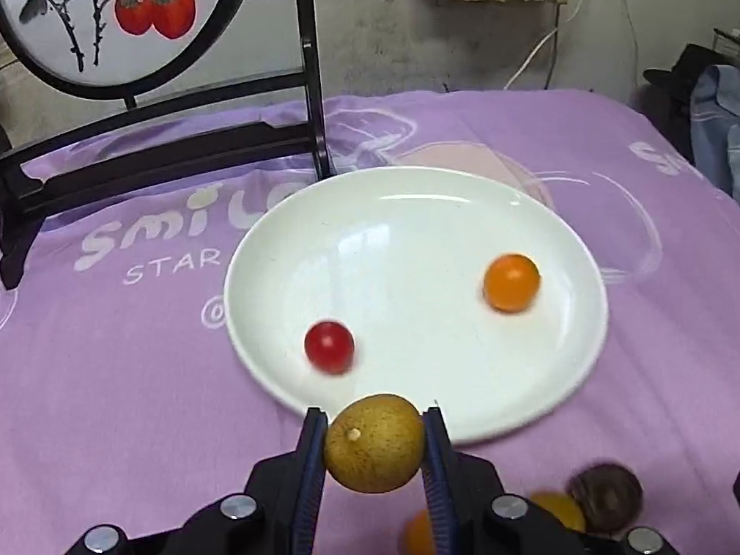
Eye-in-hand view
If arms enter from the left and right edges of the photo and the nearer arm always does the grasp, should the right arm take the purple cloth at (67, 403)?
Answer:
No.
Is the claim 'the purple cloth at (67, 403) is not on the right side of the photo' correct?
Answer:
Yes.
